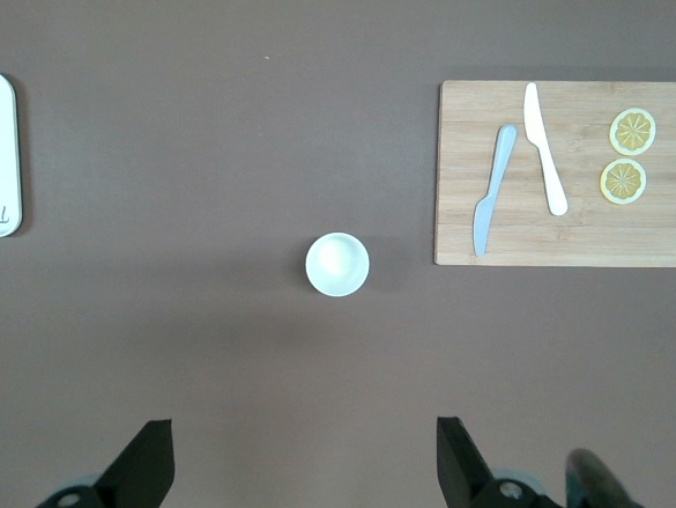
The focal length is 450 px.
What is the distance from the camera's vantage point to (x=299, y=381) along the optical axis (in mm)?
635

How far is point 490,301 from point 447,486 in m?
0.52

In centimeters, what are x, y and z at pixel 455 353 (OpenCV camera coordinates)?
(16.6, 14.0, 62.9)

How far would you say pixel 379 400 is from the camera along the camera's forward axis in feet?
2.09

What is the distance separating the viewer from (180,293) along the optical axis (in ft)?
2.04

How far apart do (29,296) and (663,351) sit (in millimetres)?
901

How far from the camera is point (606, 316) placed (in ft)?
2.04

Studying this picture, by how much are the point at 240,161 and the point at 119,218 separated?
18.7cm

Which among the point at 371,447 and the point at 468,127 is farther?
the point at 371,447

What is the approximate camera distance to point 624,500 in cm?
11.2

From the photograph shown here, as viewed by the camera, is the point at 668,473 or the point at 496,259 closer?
the point at 496,259

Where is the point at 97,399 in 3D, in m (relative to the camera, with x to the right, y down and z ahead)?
(-0.351, 0.213, 0.641)

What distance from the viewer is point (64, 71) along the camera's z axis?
0.59 metres

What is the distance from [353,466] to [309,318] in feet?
0.76

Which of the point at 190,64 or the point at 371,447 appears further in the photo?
the point at 371,447

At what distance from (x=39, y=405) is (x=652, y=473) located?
902 millimetres

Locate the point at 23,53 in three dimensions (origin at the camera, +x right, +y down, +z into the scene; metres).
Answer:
(-0.417, -0.265, 0.589)

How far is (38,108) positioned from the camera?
0.60 metres

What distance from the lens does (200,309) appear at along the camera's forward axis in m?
0.62

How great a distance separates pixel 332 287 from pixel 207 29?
0.37m

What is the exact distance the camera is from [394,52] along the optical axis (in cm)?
58.5
